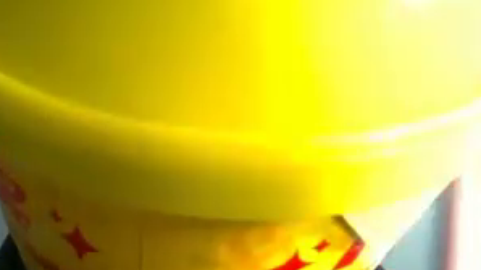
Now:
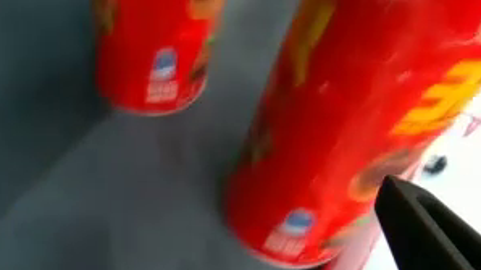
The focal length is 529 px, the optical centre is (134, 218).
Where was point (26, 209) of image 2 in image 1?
out of view
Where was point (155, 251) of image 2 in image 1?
out of view
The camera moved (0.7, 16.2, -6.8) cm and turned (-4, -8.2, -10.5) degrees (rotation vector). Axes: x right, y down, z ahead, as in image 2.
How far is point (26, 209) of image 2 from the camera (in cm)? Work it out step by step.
Match in image 1: out of view, so can't triangulate
Depth by eye ≈ 26.1 cm
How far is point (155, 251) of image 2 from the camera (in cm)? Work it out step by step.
Match in image 1: out of view, so can't triangulate
Depth by eye ≈ 25.1 cm
